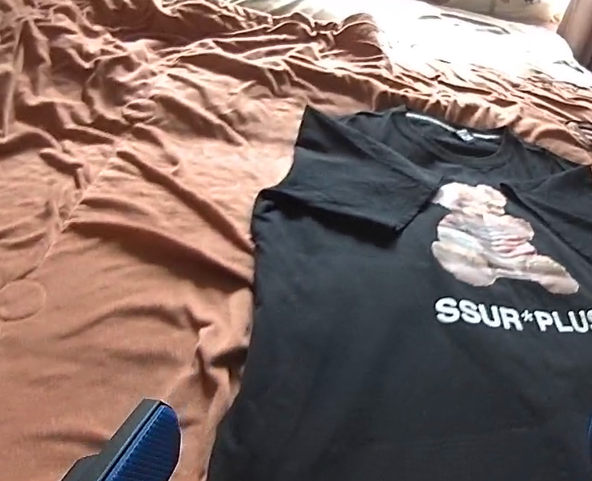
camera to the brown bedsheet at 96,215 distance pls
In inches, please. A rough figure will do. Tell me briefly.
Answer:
Estimated at 20 inches.
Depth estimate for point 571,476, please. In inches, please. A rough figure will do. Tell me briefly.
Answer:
Around 12 inches.
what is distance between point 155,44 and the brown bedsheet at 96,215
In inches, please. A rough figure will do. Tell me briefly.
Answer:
approx 19 inches
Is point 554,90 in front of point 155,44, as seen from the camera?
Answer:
no
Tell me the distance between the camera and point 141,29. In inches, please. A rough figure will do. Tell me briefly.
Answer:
35 inches from the camera.
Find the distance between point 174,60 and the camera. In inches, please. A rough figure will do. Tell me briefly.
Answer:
About 33 inches from the camera.
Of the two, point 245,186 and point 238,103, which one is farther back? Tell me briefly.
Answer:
Looks like point 238,103.
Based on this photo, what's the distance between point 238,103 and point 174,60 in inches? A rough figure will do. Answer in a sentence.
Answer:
My estimate is 8 inches.
